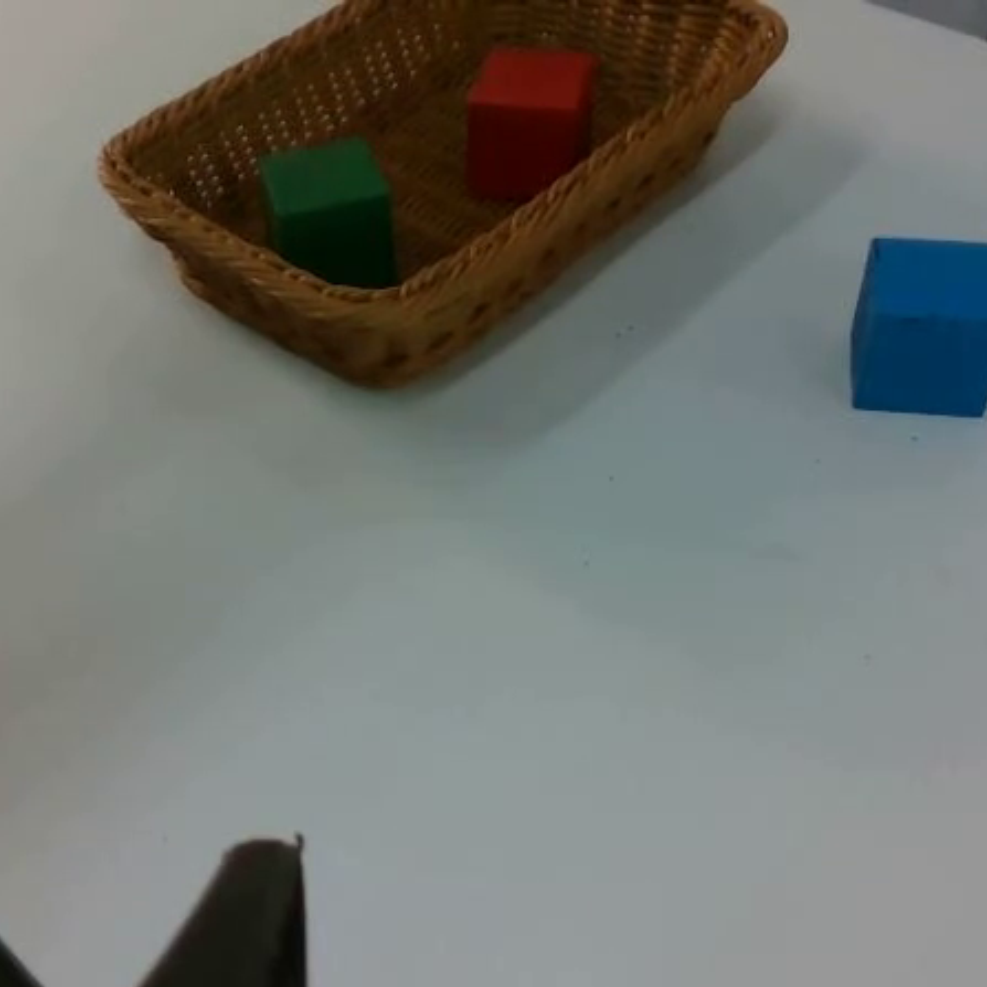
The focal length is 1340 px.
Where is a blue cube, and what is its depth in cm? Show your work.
Location: (935, 325)
Endpoints: (927, 413), (936, 239)
Apparent size = sqrt((936 - 927)^2 + (413 - 239)^2) = 174 px
Real size ≈ 6.8 cm
Distance from the camera = focal length * real size / apparent size = 1340 * 6.8 / 174 = 52.4 cm
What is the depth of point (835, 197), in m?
0.64
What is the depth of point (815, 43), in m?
0.73
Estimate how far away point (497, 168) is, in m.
0.63
